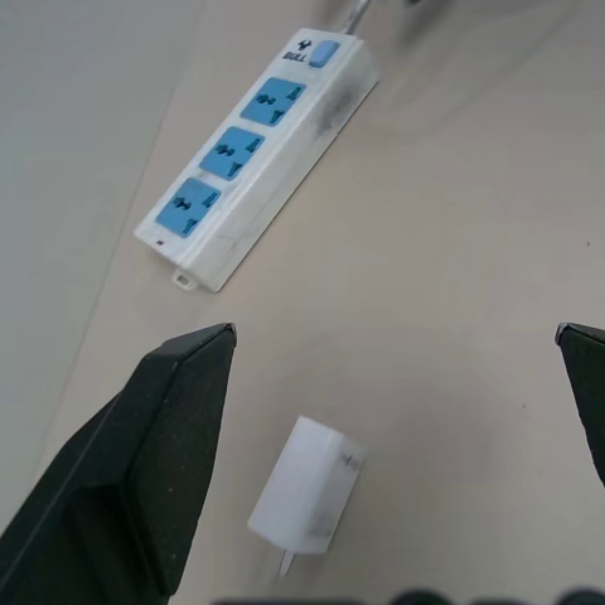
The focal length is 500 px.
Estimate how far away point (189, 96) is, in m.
0.373
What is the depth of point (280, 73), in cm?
29.5
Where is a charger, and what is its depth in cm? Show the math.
Position in the image: (308, 484)
Opposite edges: (281, 549), (337, 432)
Size in the image = √((337 − 281)² + (549 − 432)²) = 130 px
Physical size ≈ 4.7 cm
Depth = focal length × physical size ÷ size in the image = 500 × 4.7 ÷ 130 = 18.1 cm
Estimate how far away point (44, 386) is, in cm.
30.8
